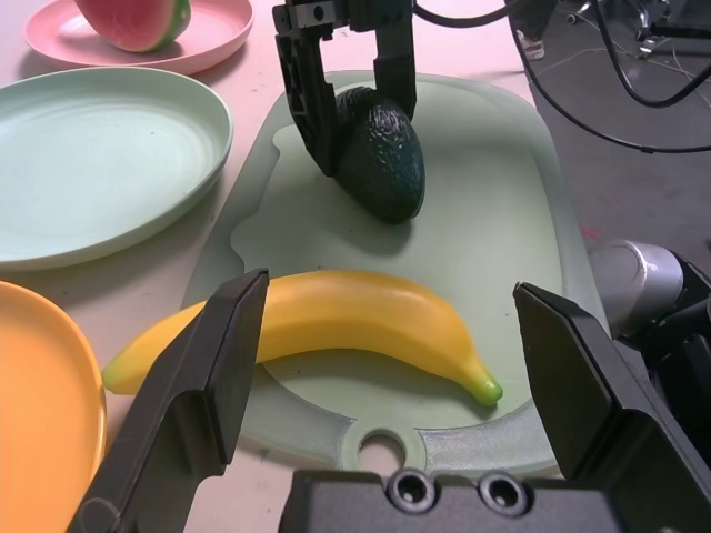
The image puts the spot at (407,318) at a depth of 7 in.
For the spot at (428,188) versus the watermelon wedge at (138,19), the deeper object is the watermelon wedge at (138,19).
Seen from the camera, the spot at (43,339) lies at a depth of 7 in.
The spot at (450,41) appears at a camera distance of 17 in.
Of the pair the spot at (639,219) and the spot at (546,71), the one farther out is the spot at (546,71).
